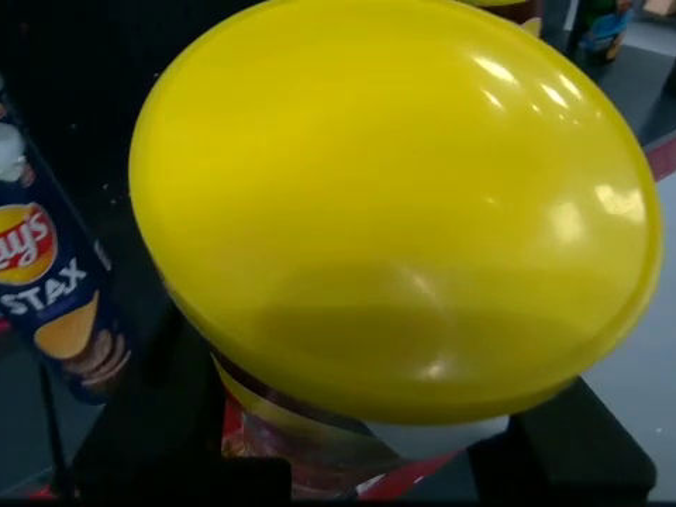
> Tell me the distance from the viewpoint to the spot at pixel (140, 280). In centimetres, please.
43.6 cm
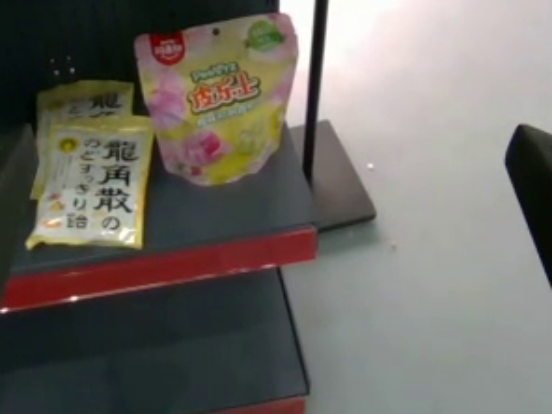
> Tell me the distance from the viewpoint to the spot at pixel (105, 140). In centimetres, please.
76.2 cm
